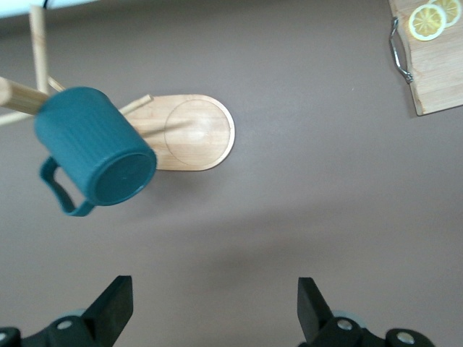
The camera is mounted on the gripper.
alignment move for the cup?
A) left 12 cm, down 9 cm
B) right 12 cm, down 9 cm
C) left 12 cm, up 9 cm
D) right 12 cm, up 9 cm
C
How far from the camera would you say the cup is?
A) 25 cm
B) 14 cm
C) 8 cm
A
